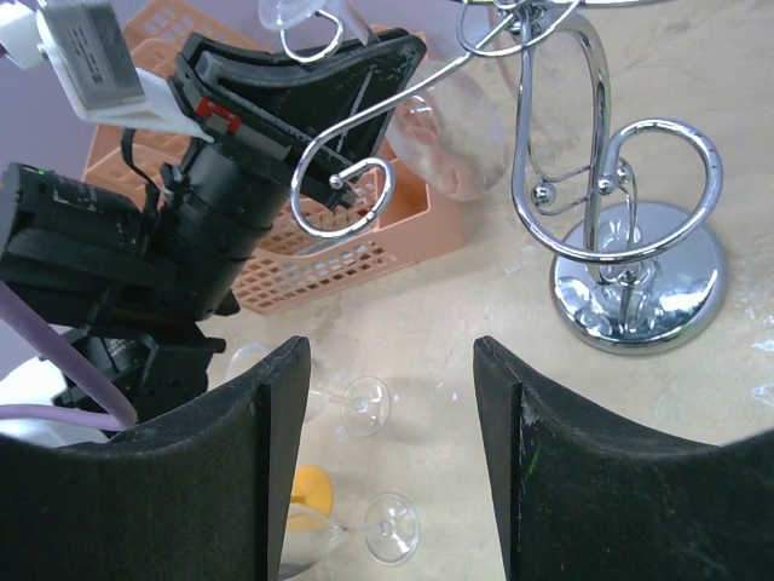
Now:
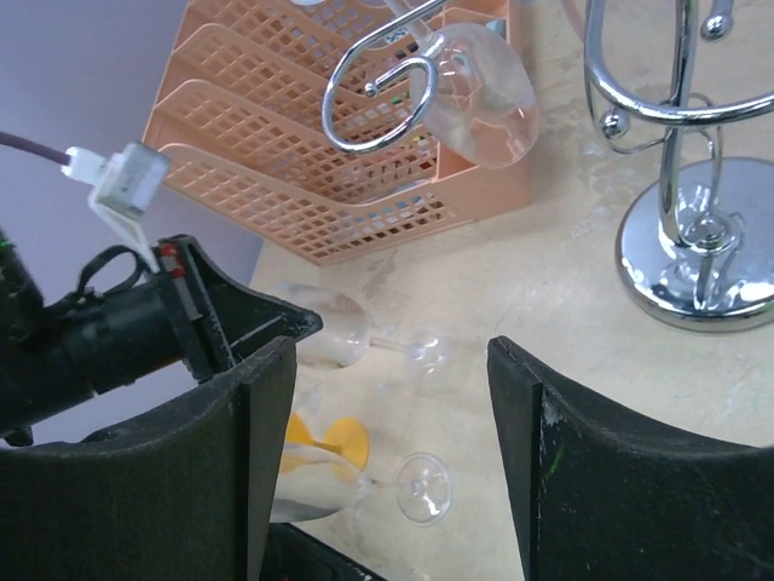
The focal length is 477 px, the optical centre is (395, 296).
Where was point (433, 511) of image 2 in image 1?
[403, 549]
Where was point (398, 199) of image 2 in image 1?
[341, 248]
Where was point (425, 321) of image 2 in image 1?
[376, 362]
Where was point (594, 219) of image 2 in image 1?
[524, 257]
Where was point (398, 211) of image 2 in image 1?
[341, 258]
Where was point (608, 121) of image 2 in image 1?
[538, 192]
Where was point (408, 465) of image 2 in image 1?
[374, 506]
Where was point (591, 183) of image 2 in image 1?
[518, 224]
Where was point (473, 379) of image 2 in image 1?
[428, 415]
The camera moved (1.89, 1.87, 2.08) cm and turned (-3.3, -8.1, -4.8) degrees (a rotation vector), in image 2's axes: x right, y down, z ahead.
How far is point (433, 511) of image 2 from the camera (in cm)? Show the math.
In image 1: (403, 549)
Lens distortion: small
Without the rotation = (403, 549) rotated by (3.3, 8.1, 4.8) degrees = (450, 520)
Parallax in x = 450 - 433 = 17 px
Pixels from centre = 450 - 395 = 55 px
Depth = (focal length * move right - pixels from centre * move ahead) / parallax = (477 * 1.89 - 55 * 2.08) / 17 = (901.53 - 114.4) / 17 = 787.13 / 17 = 46.3 cm
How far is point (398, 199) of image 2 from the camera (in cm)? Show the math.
In image 1: (341, 248)
Lens distortion: small
Without the rotation = (341, 248) rotated by (3.3, 8.1, 4.8) degrees = (414, 219)
Parallax in y = 219 - 199 = 20 px
Pixels from centre = 219 - 296 = -77 px
Depth = (focal length * move down - pixels from centre * move ahead) / parallax = (477 * 1.87 - (-77) * 2.08) / 20 = (891.99 - (-160.16)) / 20 = 1052.15 / 20 = 52.6 cm
